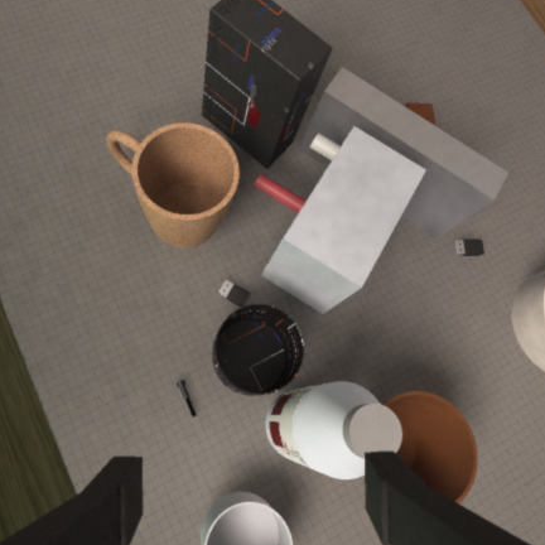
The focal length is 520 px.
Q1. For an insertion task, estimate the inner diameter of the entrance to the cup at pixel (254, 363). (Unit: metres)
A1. 0.07

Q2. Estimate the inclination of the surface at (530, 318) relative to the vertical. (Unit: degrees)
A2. 0

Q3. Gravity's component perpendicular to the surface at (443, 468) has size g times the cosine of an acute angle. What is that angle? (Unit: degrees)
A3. 80

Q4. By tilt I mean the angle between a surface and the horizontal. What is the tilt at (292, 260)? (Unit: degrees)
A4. 90

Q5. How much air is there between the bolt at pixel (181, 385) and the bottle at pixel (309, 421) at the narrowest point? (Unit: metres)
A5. 0.06

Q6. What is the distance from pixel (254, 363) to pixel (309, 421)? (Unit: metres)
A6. 0.15

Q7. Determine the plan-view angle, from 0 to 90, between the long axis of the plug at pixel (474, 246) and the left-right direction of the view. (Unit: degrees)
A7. 3

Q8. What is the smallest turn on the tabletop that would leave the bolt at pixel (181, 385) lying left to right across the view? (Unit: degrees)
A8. 65

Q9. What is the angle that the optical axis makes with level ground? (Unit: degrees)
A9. 72

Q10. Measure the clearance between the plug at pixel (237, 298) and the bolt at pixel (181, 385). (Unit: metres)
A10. 0.08

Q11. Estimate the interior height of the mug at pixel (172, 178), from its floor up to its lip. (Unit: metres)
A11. 0.09

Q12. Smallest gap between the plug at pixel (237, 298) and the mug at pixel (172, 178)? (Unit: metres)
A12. 0.04

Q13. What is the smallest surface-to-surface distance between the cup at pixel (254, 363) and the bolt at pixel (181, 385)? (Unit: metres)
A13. 0.03

